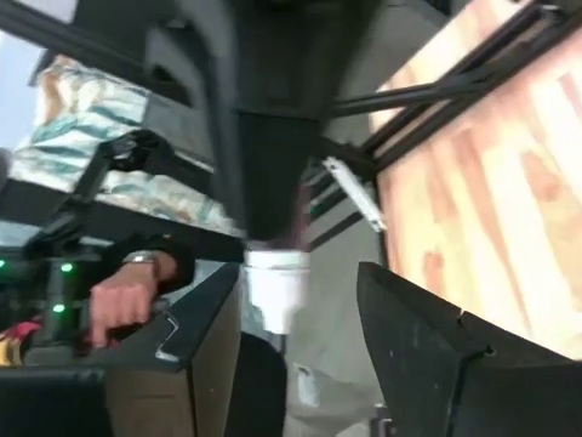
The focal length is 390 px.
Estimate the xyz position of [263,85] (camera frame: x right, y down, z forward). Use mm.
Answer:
(-7, -34, 101)

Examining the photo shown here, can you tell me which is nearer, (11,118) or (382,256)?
(382,256)

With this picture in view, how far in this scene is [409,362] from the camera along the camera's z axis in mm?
82

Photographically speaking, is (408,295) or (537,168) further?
(537,168)

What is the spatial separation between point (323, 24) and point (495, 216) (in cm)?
47.6

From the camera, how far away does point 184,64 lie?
0.129 m

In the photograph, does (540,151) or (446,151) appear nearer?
(540,151)

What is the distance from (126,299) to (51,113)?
2666mm

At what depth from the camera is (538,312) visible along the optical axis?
43.3 cm

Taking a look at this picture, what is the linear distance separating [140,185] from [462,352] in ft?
9.270

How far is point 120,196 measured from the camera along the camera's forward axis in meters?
2.595

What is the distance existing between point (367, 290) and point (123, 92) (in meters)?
3.093

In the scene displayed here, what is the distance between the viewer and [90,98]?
8.804ft

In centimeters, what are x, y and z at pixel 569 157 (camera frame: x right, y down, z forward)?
(30.8, -6.8, 44.9)

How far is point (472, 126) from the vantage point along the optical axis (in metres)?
0.578

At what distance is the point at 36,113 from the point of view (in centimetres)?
252.5

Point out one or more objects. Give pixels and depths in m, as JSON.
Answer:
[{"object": "cap", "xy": [274, 285], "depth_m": 0.112}]

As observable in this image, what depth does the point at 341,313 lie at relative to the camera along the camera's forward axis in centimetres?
202.5
